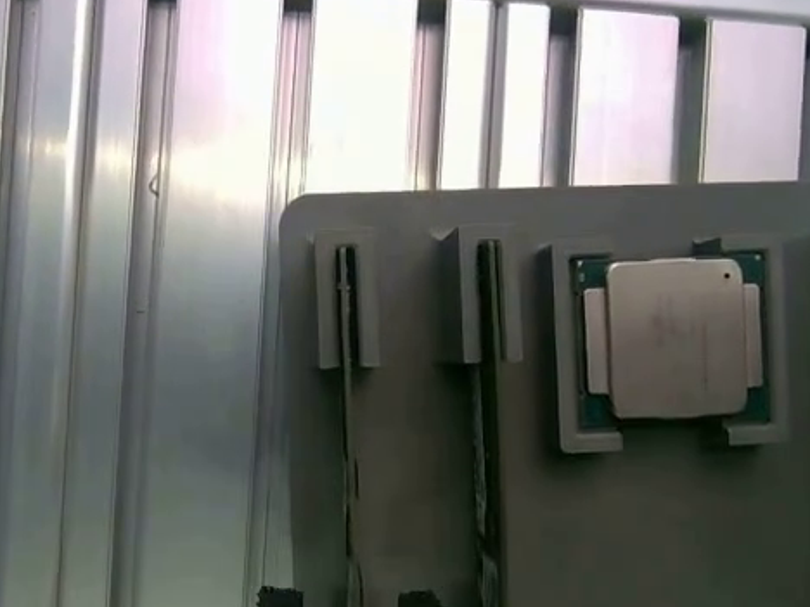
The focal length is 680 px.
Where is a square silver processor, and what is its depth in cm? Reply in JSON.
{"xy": [677, 343], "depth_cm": 18.2}
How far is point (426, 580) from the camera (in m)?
0.188
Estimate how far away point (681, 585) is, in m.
0.195
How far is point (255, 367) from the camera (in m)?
0.199
